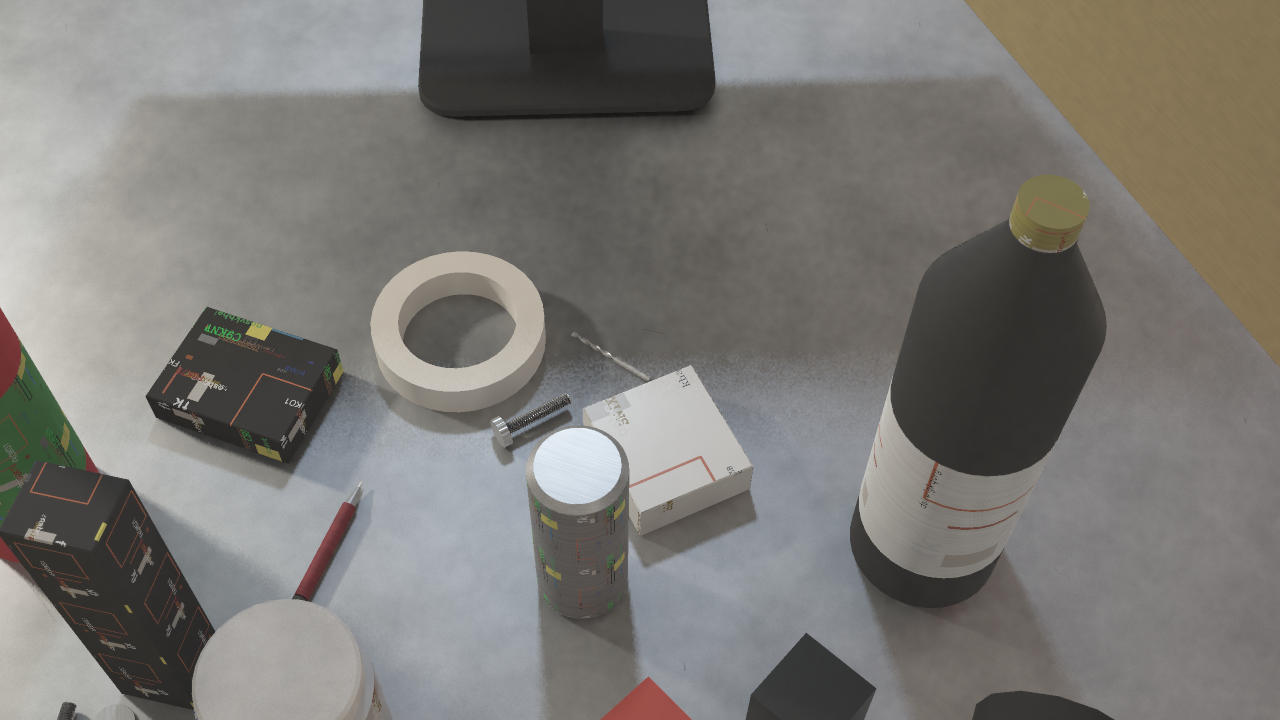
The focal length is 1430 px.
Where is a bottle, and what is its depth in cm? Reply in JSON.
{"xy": [978, 399], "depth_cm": 65.5}
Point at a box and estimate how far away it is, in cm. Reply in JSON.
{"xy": [672, 448], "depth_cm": 85.9}
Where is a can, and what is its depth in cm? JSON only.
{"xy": [579, 519], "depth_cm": 72.3}
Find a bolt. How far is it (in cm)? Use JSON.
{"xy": [526, 419], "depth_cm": 89.0}
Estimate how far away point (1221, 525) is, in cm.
86.8
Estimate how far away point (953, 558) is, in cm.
78.1
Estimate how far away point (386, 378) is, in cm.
91.6
